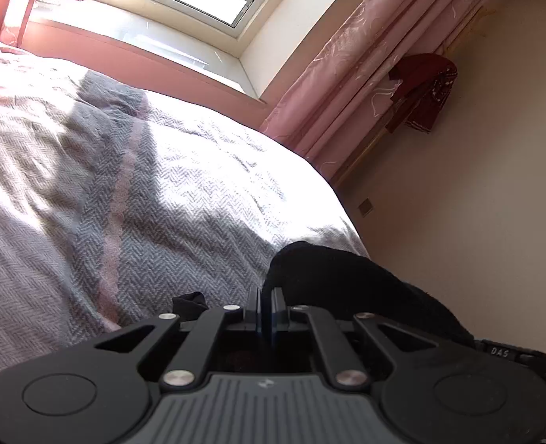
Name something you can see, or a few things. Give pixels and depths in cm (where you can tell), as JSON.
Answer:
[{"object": "dark red garment", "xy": [424, 90], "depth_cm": 121.1}, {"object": "bed", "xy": [115, 193], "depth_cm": 39.0}, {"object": "black garment", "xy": [353, 284]}]

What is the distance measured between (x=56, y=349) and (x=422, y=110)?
5.308 ft

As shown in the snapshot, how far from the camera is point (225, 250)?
0.443 metres

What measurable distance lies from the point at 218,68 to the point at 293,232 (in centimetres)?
119.1

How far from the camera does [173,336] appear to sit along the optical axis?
84 mm

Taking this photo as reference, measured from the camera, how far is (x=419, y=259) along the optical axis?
1.342m

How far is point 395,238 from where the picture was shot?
1.484 m

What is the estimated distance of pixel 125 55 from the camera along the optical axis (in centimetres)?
95.2

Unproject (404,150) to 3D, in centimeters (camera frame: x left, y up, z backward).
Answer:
(-75.2, 41.0, -152.8)

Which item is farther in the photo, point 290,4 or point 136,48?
point 290,4

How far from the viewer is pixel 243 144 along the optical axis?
67.9 cm

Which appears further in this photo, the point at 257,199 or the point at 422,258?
the point at 422,258

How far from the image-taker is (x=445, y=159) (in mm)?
1304

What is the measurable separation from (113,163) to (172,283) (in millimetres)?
222

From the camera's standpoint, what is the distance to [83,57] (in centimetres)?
87.6

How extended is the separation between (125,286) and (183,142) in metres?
0.331

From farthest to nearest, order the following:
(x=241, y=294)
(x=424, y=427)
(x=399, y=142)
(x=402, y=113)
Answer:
(x=399, y=142), (x=402, y=113), (x=241, y=294), (x=424, y=427)

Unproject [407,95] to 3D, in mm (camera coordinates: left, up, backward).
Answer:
(-668, 623, -1254)
